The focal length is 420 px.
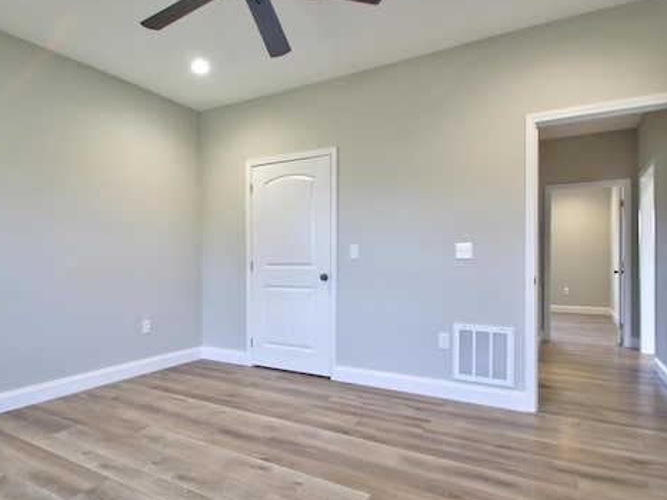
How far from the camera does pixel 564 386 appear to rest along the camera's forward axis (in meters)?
3.62

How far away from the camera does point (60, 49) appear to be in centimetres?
310

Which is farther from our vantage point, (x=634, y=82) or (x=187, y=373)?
(x=187, y=373)

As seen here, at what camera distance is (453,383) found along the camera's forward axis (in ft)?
10.5

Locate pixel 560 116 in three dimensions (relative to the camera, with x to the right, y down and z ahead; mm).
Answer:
(1500, -882, 2938)

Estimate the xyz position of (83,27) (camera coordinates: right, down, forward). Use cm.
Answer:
(-172, -152, 283)

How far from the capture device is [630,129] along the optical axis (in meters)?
5.42

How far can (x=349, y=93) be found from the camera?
3.69 meters

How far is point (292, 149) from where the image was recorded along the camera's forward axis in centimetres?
396

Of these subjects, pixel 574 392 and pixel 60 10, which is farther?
pixel 574 392

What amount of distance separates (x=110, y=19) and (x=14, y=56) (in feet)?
2.70

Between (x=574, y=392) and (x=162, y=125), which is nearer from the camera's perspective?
(x=574, y=392)

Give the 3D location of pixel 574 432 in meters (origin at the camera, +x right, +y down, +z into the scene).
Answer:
(1.46, 1.12, 2.63)

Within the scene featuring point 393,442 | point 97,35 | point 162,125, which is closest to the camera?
point 393,442

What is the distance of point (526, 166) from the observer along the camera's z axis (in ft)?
9.91

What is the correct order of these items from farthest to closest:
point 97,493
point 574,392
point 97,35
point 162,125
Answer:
point 162,125 → point 574,392 → point 97,35 → point 97,493

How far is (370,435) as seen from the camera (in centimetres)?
252

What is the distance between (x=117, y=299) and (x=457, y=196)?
297 cm

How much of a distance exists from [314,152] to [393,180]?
80 centimetres

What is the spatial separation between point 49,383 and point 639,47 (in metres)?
4.65

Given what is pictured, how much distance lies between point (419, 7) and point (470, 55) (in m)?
0.68

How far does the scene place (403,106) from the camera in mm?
3464

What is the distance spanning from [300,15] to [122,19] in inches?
46.7
